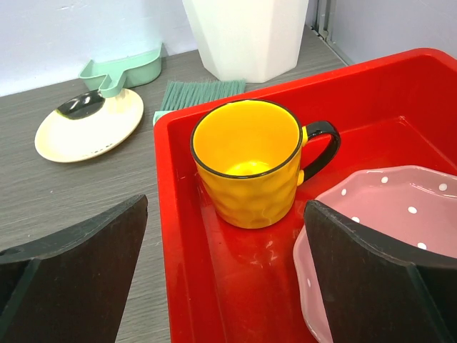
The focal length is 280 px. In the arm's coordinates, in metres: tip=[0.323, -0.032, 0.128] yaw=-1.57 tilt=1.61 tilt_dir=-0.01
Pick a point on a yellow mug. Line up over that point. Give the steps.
Yellow mug: pixel (247, 165)
Where the gripper would land: (246, 282)
Gap right in the picture: about 0.007 m
Gap up in the picture: about 0.113 m
Picture right, in the arm's axes = (cos(yaw), sin(yaw)) = (cos(-1.57), sin(-1.57)) = (0.001, -1.000)
Picture up, in the arm's axes = (-sin(yaw), cos(yaw)) = (1.000, 0.001)
Move = gap right * picture right + gap up * picture up = 0.007 * (0.001, -1.000) + 0.113 * (1.000, 0.001) = (0.113, -0.007) m
New position = tip + move = (0.323, -0.032) + (0.113, -0.007) = (0.436, -0.039) m
Length of the move = sqrt(0.113^2 + (-0.007)^2) = 0.113 m
Already lined up (within 0.02 m)? 0.113 >= 0.02, so no
